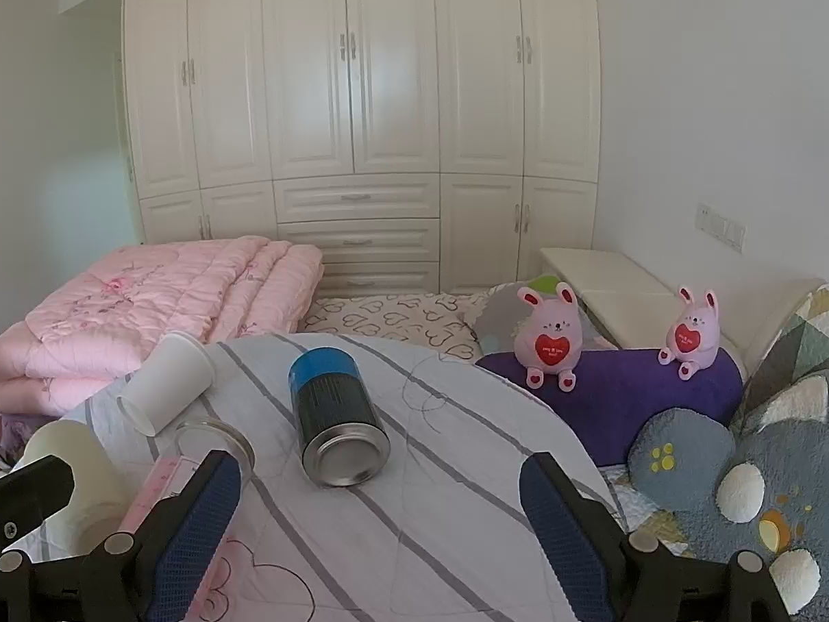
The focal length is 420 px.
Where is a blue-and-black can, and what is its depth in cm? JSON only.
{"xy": [345, 444], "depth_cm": 28.6}
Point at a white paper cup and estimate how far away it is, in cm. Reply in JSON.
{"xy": [178, 370], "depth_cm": 37.1}
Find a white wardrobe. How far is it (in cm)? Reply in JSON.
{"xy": [360, 67], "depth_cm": 160.6}
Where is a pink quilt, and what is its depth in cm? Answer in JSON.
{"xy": [220, 290], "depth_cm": 114.9}
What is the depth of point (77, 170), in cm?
241.0
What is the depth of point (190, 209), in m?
1.966
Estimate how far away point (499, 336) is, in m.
1.178
